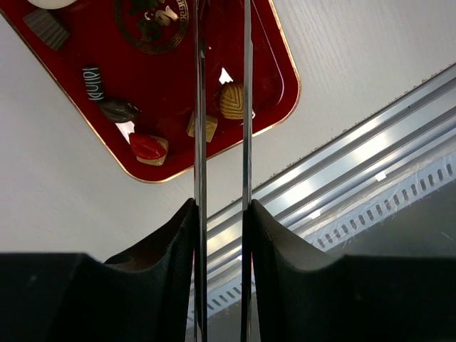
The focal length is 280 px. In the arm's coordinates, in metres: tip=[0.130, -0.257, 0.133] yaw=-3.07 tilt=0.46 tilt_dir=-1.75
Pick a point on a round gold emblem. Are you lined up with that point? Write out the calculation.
Round gold emblem: at (152, 21)
Where the gripper would land: (208, 140)
Error right in the image ~ -0.040 m
Error up in the image ~ 0.094 m
Image right, in the arm's axes = (cos(yaw), sin(yaw)) = (cos(-3.07), sin(-3.07)) = (-0.997, -0.072)
Image up, in the arm's axes = (-sin(yaw), cos(yaw)) = (0.072, -0.997)
Move = error right * image right + error up * image up = -0.040 * (-0.997, -0.072) + 0.094 * (0.072, -0.997) = (0.047, -0.091) m
Goal = tip + move = (0.130, -0.257) + (0.047, -0.091) = (0.177, -0.348) m
Distance to move = sqrt(0.047**2 + (-0.091)**2) = 0.102 m
Lined up (within 0.02 m)? 0.102 >= 0.02, so no
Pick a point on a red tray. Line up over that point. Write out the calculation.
Red tray: at (274, 68)
Where the gripper would land: (208, 140)
Error right in the image ~ 0.057 m
Error up in the image ~ 0.060 m
Image right, in the arm's axes = (cos(yaw), sin(yaw)) = (cos(-3.07), sin(-3.07)) = (-0.997, -0.072)
Image up, in the arm's axes = (-sin(yaw), cos(yaw)) = (0.072, -0.997)
Move = error right * image right + error up * image up = 0.057 * (-0.997, -0.072) + 0.060 * (0.072, -0.997) = (-0.053, -0.064) m
Goal = tip + move = (0.130, -0.257) + (-0.053, -0.064) = (0.077, -0.321) m
Distance to move = sqrt((-0.053)**2 + (-0.064)**2) = 0.083 m
Lined up to begin with (within 0.02 m)? 0.083 >= 0.02, so no
